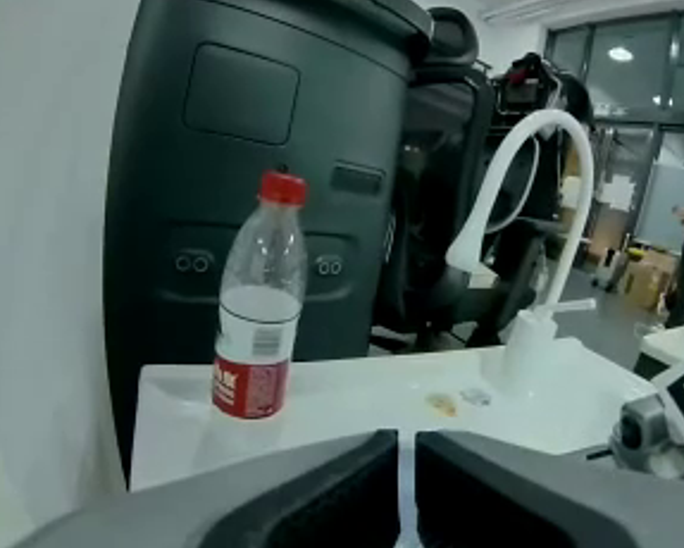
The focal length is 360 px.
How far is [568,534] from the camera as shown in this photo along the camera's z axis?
48 millimetres

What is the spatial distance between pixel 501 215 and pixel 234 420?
92.9 cm

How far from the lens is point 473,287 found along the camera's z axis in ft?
3.121

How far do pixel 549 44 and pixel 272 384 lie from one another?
7.812m

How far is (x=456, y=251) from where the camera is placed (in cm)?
30.4

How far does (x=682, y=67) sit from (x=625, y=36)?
122.4cm

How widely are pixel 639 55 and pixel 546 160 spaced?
577.6cm

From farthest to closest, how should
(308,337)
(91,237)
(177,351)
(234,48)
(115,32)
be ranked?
1. (308,337)
2. (177,351)
3. (234,48)
4. (91,237)
5. (115,32)

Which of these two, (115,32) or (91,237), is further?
(91,237)

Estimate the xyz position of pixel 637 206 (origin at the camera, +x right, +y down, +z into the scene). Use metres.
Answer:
(4.301, -0.992, 4.141)

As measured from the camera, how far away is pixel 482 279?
101.7 centimetres

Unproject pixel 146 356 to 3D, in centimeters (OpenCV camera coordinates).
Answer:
(-31.2, 13.0, 54.9)

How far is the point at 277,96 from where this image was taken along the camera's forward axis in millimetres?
512

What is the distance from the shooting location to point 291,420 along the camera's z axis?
338 millimetres

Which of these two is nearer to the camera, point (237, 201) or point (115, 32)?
point (115, 32)

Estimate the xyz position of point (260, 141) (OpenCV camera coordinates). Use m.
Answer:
(-0.125, -0.197, 0.525)

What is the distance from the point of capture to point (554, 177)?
956mm

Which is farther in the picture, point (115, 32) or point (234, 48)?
point (234, 48)

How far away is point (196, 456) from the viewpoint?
27.3cm

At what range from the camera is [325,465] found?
0.084 meters

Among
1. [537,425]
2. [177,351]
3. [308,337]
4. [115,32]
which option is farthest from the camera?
[308,337]

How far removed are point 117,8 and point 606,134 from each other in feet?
21.368

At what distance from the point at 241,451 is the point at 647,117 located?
6330 millimetres
